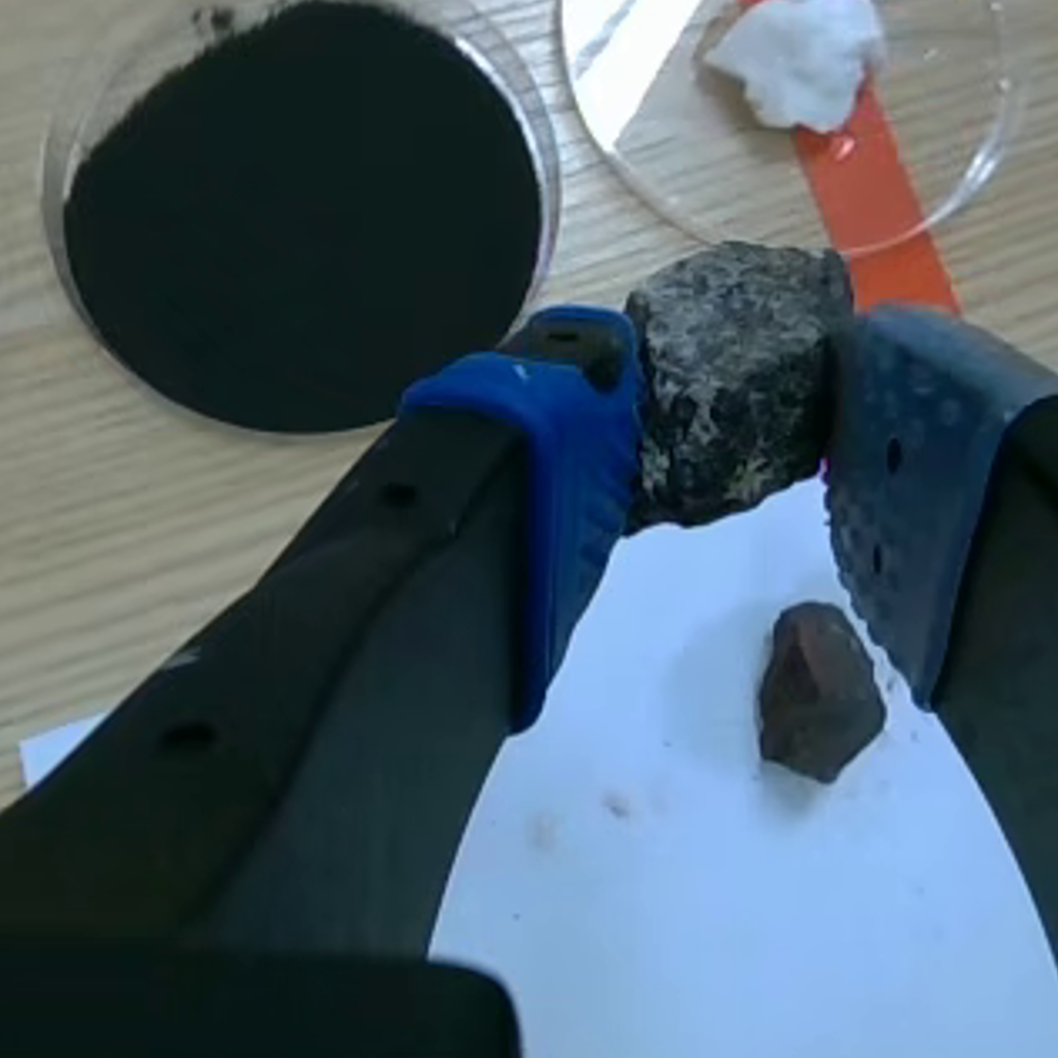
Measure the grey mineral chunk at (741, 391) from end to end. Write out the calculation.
Real size ≈ 3.1 cm
Edges: (739, 245), (743, 510)
Apparent size = √((743 − 739)² + (510 − 245)²) = 265 px
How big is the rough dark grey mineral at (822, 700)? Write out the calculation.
Real size ≈ 2.8 cm
Edges: (805, 774), (843, 614)
Apparent size = √((843 − 805)² + (774 − 614)²) = 164 px
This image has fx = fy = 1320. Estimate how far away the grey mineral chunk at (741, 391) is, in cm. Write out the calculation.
Distance = focal length × real size / apparent size = 1320 × 3.1 / 265 = 15.4 cm
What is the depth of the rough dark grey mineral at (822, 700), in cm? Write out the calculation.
Distance = focal length × real size / apparent size = 1320 × 2.8 / 164 = 22.5 cm
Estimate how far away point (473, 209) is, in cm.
24.0
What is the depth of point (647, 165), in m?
0.251
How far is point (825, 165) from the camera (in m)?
0.256
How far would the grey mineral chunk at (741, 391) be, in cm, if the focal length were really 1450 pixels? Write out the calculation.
Distance = focal length × real size / apparent size = 1450 × 3.1 / 265 = 17.0 cm
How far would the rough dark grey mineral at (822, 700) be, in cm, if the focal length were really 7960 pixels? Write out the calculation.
Distance = focal length × real size / apparent size = 7960 × 2.8 / 164 = 135.9 cm
